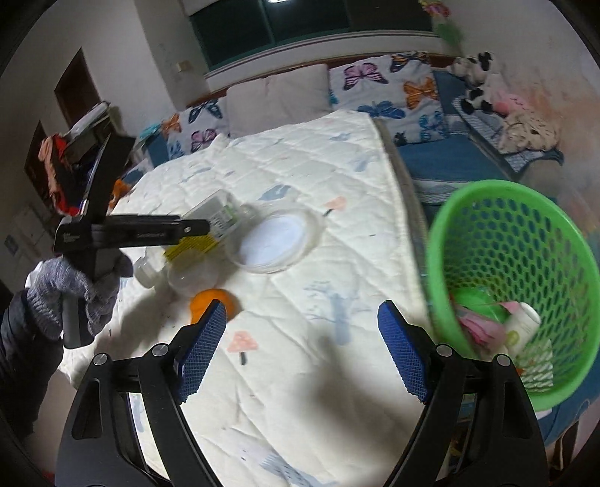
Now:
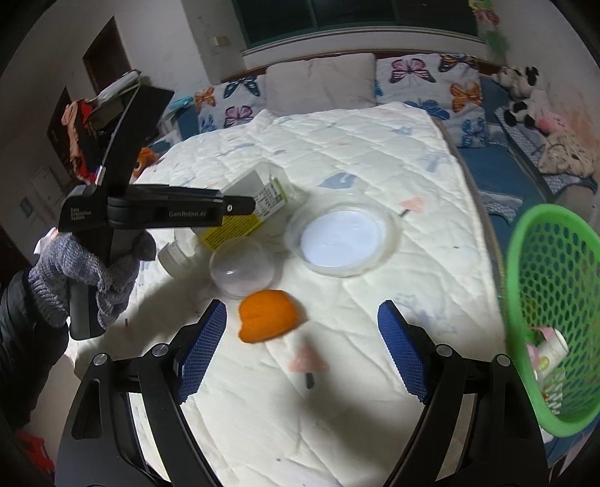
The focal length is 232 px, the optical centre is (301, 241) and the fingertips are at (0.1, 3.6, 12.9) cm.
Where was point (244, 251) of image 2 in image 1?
[194, 260]
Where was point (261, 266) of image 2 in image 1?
[208, 271]
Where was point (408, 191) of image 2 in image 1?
[333, 192]
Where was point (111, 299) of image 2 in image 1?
[98, 309]
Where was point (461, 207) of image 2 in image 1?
[386, 198]
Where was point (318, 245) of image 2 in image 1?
[253, 249]
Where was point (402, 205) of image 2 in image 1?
[327, 205]
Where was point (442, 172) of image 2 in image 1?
[370, 170]
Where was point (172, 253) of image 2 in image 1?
[144, 268]
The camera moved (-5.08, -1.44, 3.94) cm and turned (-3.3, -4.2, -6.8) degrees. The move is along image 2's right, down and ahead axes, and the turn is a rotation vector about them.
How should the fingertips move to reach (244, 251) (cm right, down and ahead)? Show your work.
Same point in image 1: (194, 260)
Lens distortion: too large to triangulate
Estimated depth: about 20.7 cm
Right of the camera: about -5.3 cm
Down from the camera: about 0.9 cm
From the fingertips = (right, down, depth) - fingertips = (-5.3, 0.9, 20.7) - (0.1, 3.6, 12.9) = (-5.4, -2.7, 7.8) cm
Would the fingertips close on that exact spot? no
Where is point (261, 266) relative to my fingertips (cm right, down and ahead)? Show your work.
Same point in image 1: (208, 271)
Lens distortion: too large to triangulate
Estimated depth: about 20.5 cm
Right of the camera = (x - centre x) * depth / focal length = (261 - 301) * 20.5 / 232 = -3.5 cm
Down from the camera = (y - centre y) * depth / focal length = (266 - 241) * 20.5 / 232 = 2.2 cm
From the fingertips = (right, down, depth) - fingertips = (-3.5, 2.2, 20.5) - (0.1, 3.6, 12.9) = (-3.6, -1.4, 7.6) cm
Would the fingertips close on that exact spot? no
